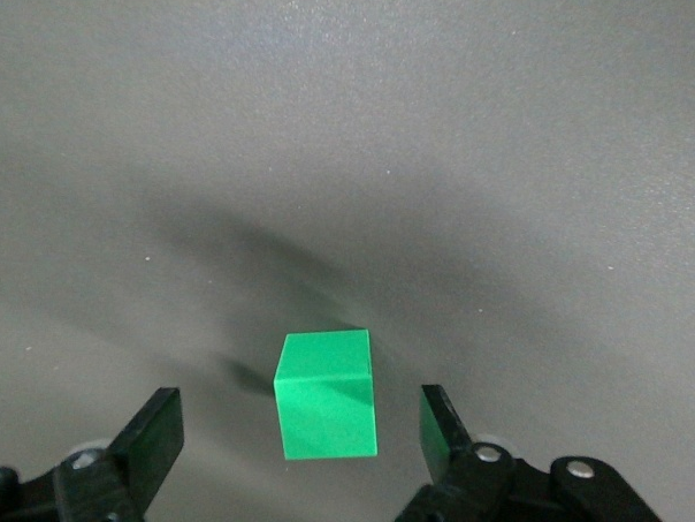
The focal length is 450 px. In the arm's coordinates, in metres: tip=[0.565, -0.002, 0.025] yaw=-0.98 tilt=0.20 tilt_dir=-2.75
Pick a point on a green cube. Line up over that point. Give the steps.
Green cube: at (328, 395)
Going straight down, the gripper lands at: (302, 419)
Offset right in the image ≈ 0.010 m
Offset up in the image ≈ 0.011 m
Image right, in the arm's axes = (cos(yaw), sin(yaw)) = (cos(-0.98), sin(-0.98)) = (0.557, -0.830)
Image up, in the arm's axes = (-sin(yaw), cos(yaw)) = (0.830, 0.557)
Move = offset right × image right + offset up × image up = 0.010 × (0.557, -0.830) + 0.011 × (0.830, 0.557) = (0.015, -0.002) m
New position = tip + move = (0.565, -0.002) + (0.015, -0.002) = (0.580, -0.004) m
Distance to move = √(0.015² + (-0.002)²) = 0.015 m
Lined up before the move (within 0.02 m)? 0.015 < 0.02, so yes
